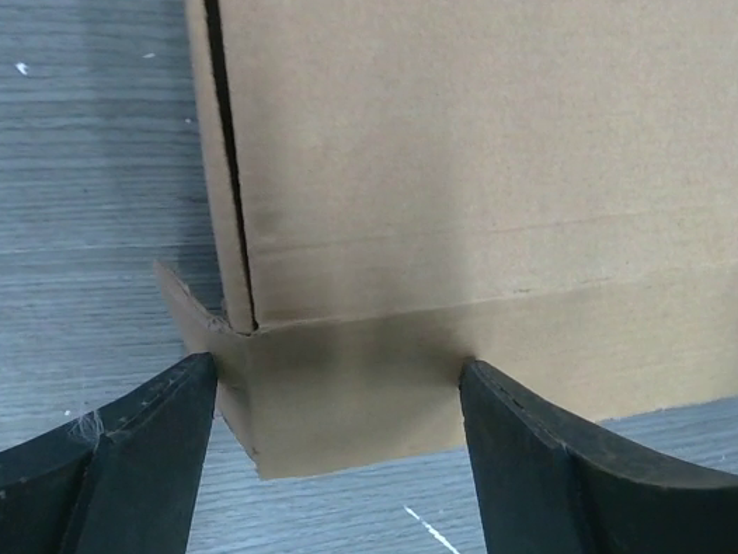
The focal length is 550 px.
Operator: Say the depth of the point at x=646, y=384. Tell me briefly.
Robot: About 6.9 inches.
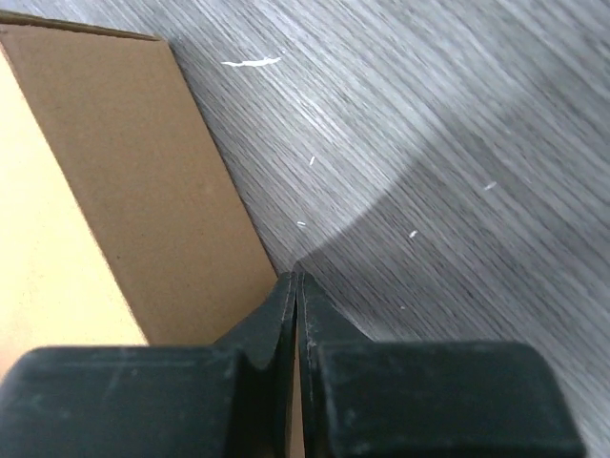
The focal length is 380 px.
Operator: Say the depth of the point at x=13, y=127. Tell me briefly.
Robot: About 4.0 inches.
